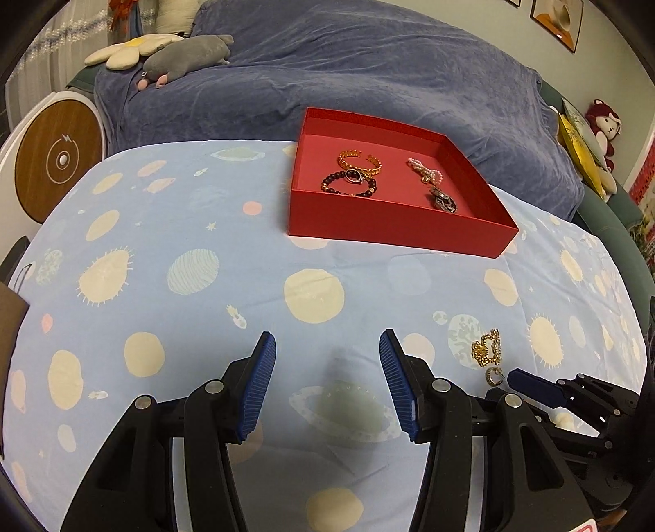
Of the dark pendant located at (444, 201) and the cloth-covered table located at (205, 287), the lower depth value goes to the cloth-covered table.
Of the spot at pixel (477, 150) and the spot at pixel (168, 308), the lower depth value goes to the spot at pixel (168, 308).
Of the dark blue covered sofa located at (348, 74) and the spot at pixel (515, 298), the lower depth value goes to the spot at pixel (515, 298).
Of the gold cuff located at (359, 161) and the red open box located at (393, 229), the lower depth value goes to the red open box.
Of the spot at pixel (517, 375) and the spot at pixel (518, 193), the lower depth value goes to the spot at pixel (517, 375).
Of the spot at pixel (203, 321) and the spot at pixel (200, 91), the lower depth value goes to the spot at pixel (203, 321).
The actual distance between the cloth-covered table located at (205, 287) and the gold cuff located at (359, 161) is close to 0.267 meters.
